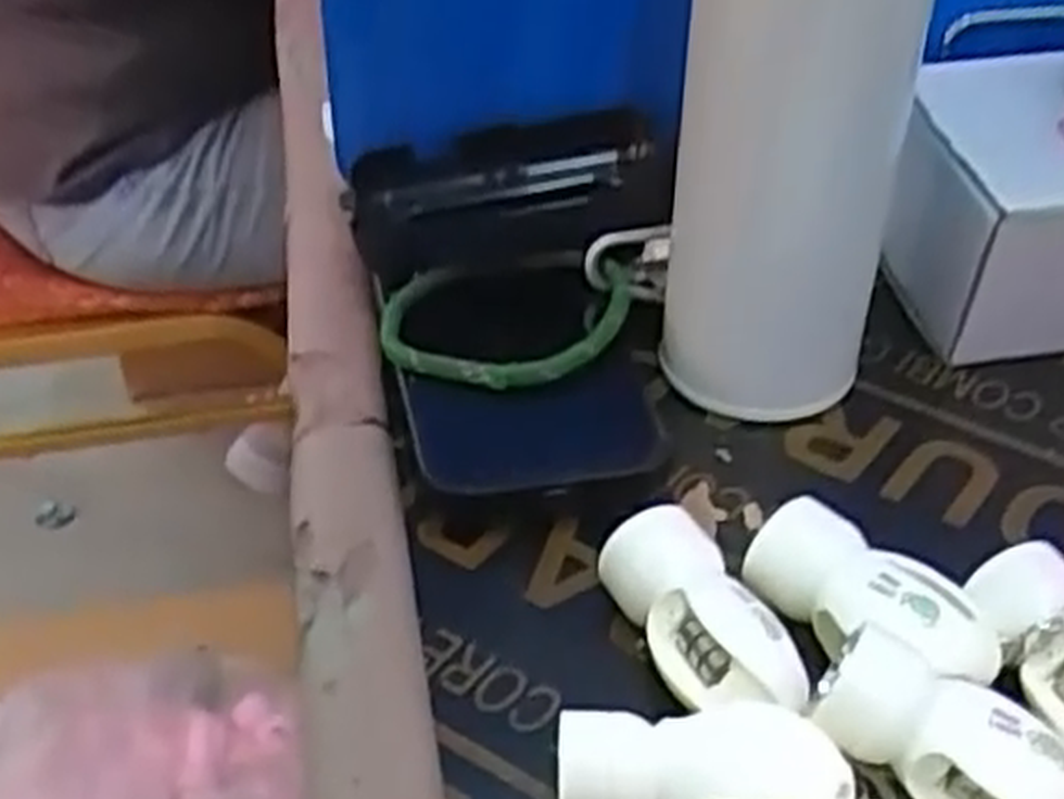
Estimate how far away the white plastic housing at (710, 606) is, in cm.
33.3
